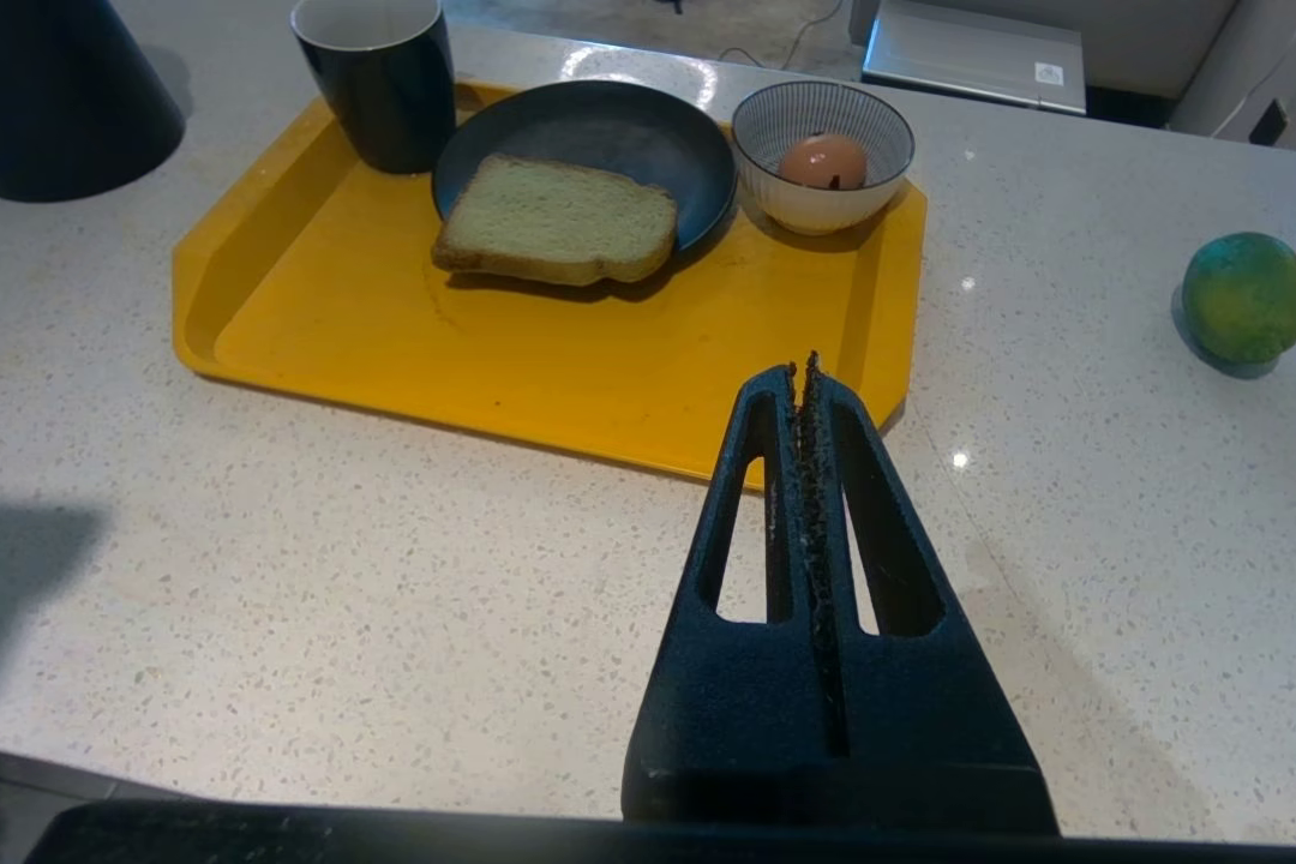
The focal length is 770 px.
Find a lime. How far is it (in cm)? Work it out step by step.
Position in the image: (1248, 280)
Edge pixels: (1245, 233), (1245, 363)
Apparent span = 363 - 233 = 130 px
True span ≈ 7.6 cm
Depth = focal length · true span / apparent span = 770 · 7.6 / 130 = 45.0 cm
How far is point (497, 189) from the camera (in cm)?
48.2
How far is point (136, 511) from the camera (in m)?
0.38
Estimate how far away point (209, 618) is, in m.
0.35
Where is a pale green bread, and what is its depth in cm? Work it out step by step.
Position in the image: (559, 223)
Edge pixels: (453, 210), (674, 236)
Apparent span = √((674 - 453)² + (236 - 210)²) = 223 px
True span ≈ 13.7 cm
Depth = focal length · true span / apparent span = 770 · 13.7 / 223 = 47.3 cm
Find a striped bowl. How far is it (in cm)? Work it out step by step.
Position in the image: (799, 109)
Edge pixels: (739, 170), (912, 138)
Apparent span = √((912 - 739)² + (170 - 138)²) = 176 px
True span ≈ 11.3 cm
Depth = focal length · true span / apparent span = 770 · 11.3 / 176 = 49.4 cm
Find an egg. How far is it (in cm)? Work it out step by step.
Position in the image: (827, 157)
Edge pixels: (782, 157), (866, 164)
Apparent span = √((866 - 782)² + (164 - 157)²) = 84 px
True span ≈ 5.4 cm
Depth = focal length · true span / apparent span = 770 · 5.4 / 84 = 49.5 cm
